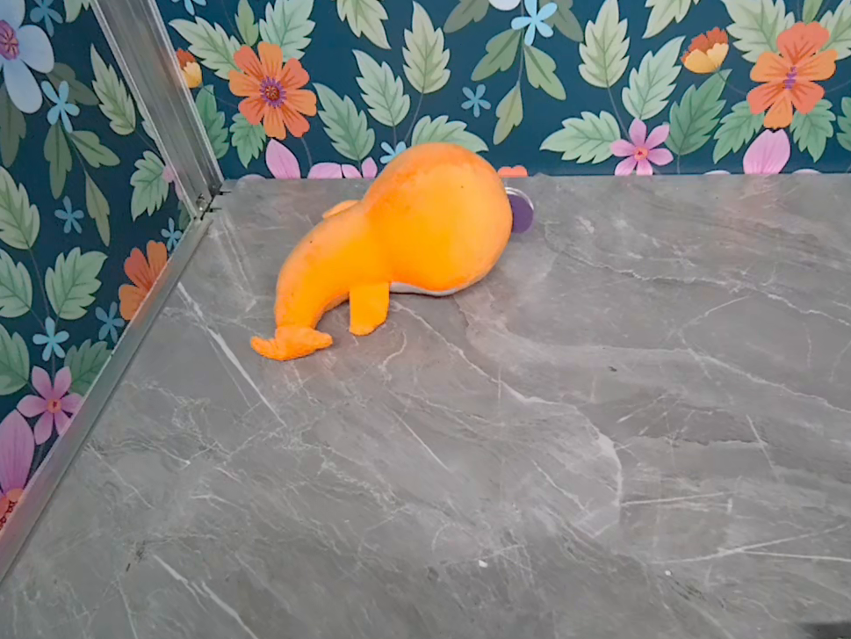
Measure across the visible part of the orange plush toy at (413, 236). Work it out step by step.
Real span ≈ 22.0 cm
Opposite edges: (262, 354), (497, 172)
Apparent span = √((497 - 262)² + (354 - 172)²) = 297 px
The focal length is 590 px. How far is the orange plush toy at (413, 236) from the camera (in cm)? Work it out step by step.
Depth = focal length × real span / apparent span = 590 × 22.0 / 297 = 43.7 cm
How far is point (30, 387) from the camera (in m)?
0.47
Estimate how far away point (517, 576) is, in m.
0.34
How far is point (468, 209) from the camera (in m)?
0.44
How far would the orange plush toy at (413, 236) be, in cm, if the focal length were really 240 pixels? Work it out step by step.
Depth = focal length × real span / apparent span = 240 × 22.0 / 297 = 17.8 cm
